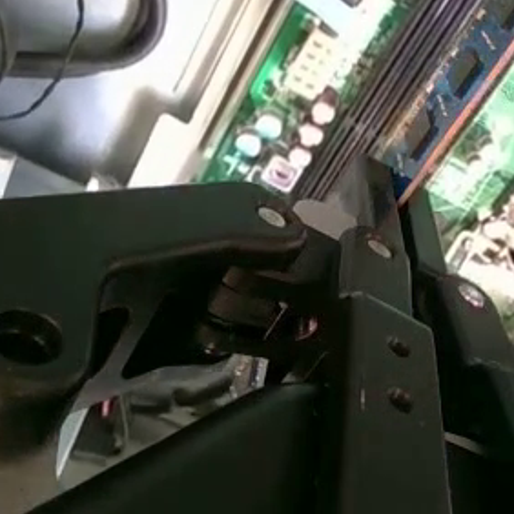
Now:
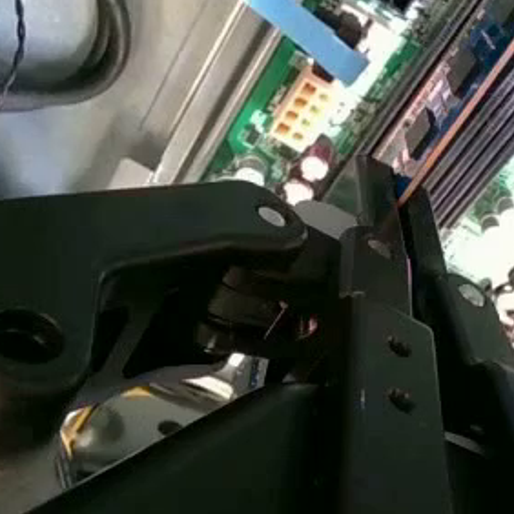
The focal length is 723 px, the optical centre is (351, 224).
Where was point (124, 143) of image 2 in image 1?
[163, 100]
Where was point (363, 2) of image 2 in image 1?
out of view
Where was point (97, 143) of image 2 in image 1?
[140, 100]
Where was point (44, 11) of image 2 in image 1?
out of view
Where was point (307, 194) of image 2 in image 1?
[317, 135]
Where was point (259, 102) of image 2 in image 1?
[276, 60]
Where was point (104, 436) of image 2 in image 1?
hidden
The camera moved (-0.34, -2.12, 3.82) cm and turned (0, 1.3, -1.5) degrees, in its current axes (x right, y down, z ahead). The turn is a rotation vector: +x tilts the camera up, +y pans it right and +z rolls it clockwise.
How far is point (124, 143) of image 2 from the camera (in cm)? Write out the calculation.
In image 1: (163, 100)
Lens distortion: small
With the camera's turn undone = (163, 100) rotated by (0, -1.3, 1.5) degrees = (149, 94)
Disparity in y = 94 - 143 = -49 px
Pixels from centre = 94 - 224 = -130 px
Depth = (focal length * move down - pixels from centre * move ahead) / disparity = (723 * (-2.12) - (-130) * 3.82) / (-49) = (-1532.76 - (-496.6)) / (-49) = -1036.16 / (-49) = 21.1 cm
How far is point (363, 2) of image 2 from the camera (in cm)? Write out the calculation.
In image 1: out of view, so can't triangulate
Estimated depth ≈ 17.7 cm
